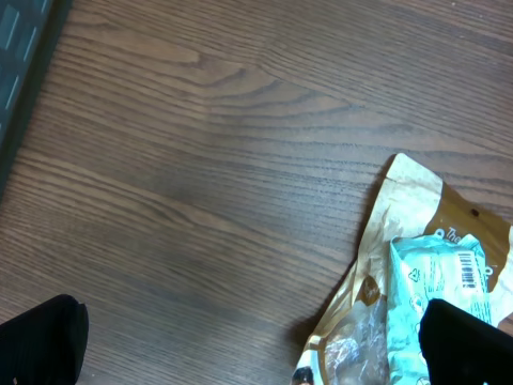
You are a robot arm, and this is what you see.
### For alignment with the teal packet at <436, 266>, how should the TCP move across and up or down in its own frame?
The alignment correction needed for the teal packet at <436, 266> in the gripper's frame is 0.131 m to the right and 0.077 m down.

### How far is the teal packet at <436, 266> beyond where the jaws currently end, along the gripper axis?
About 0.121 m, forward only.

